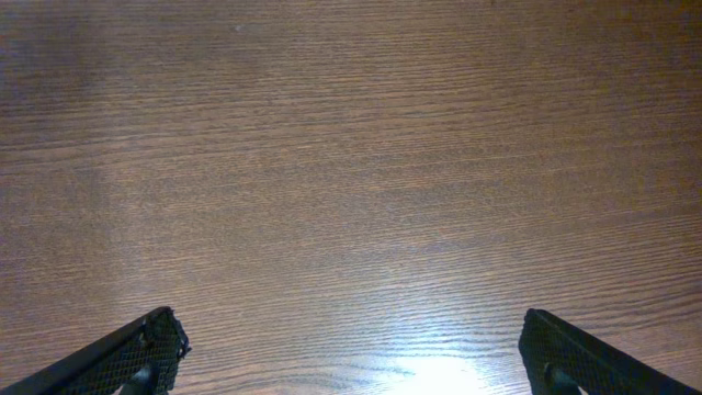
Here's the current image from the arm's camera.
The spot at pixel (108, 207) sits 22.5 centimetres from the camera.
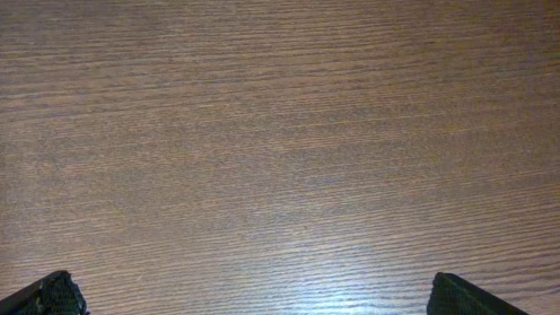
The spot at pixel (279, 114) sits 25.2 centimetres from the camera.
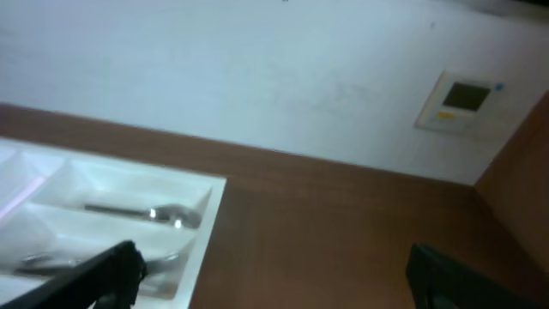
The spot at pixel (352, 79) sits 57.4 centimetres from the camera.
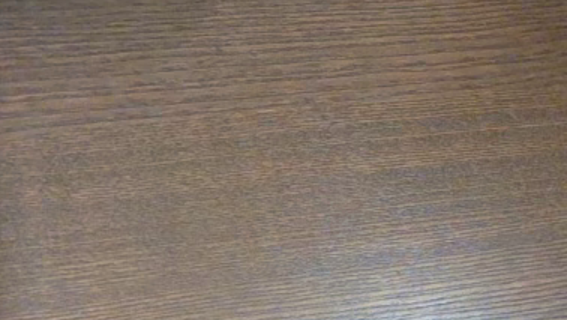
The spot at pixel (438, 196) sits 25.1 centimetres from the camera.
